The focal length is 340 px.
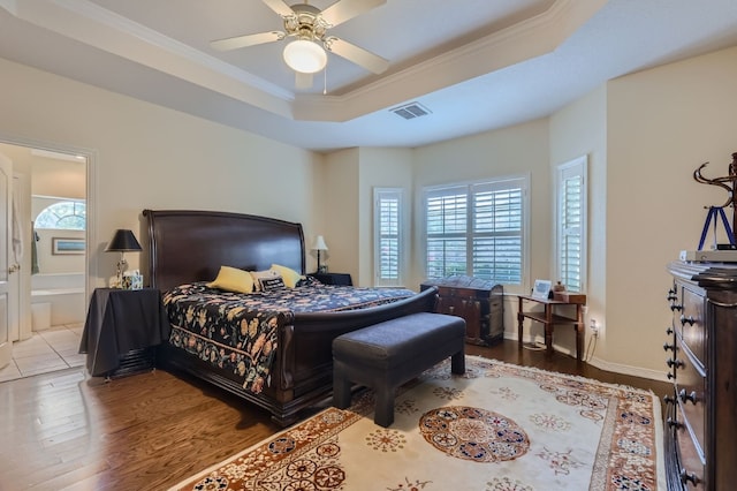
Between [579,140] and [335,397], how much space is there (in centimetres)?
375

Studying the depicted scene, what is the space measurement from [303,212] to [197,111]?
221cm

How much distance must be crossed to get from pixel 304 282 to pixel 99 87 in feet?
10.5

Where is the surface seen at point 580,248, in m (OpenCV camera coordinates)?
(2.40, 0.03, 3.90)

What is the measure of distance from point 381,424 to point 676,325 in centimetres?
179

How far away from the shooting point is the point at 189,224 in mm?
4230

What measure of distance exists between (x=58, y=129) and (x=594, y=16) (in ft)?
15.9

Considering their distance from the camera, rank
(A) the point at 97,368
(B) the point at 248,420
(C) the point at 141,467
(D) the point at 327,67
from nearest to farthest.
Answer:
(C) the point at 141,467
(B) the point at 248,420
(A) the point at 97,368
(D) the point at 327,67

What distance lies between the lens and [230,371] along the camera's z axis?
2.78 meters

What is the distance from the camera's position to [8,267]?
141 inches

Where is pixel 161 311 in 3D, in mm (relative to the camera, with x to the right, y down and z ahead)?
(-2080, 666, 3469)

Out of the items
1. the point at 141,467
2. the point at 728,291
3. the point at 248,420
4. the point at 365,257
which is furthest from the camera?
the point at 365,257

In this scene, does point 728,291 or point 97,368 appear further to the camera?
point 97,368

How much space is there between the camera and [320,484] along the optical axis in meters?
1.79

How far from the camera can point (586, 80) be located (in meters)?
3.44

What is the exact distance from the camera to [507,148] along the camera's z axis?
4801 mm

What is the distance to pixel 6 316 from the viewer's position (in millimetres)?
3490

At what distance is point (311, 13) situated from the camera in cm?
228

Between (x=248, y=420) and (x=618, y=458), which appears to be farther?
(x=248, y=420)

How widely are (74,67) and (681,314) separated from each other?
4.95 meters

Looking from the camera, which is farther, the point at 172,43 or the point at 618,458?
the point at 172,43

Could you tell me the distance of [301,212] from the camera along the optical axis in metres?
5.86

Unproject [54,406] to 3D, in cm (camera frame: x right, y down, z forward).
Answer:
(-246, 126, 270)
